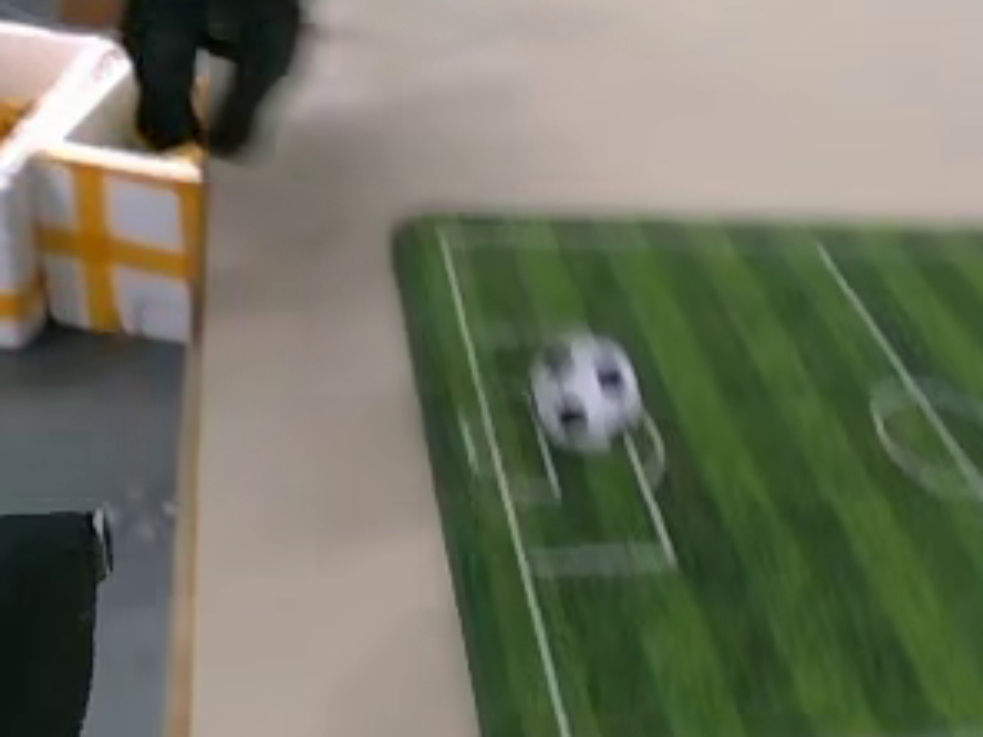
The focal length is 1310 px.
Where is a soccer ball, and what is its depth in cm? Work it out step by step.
Pixel: (582, 383)
Opposite edges: (535, 410), (636, 376)
Apparent span = sqrt((636 - 535)^2 + (410 - 376)^2) = 107 px
Physical span: about 2.3 cm
Depth = focal length * physical span / apparent span = 1310 * 2.3 / 107 = 28.2 cm
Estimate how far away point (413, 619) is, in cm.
23.3
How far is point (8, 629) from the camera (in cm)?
8.4
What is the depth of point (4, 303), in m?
1.464
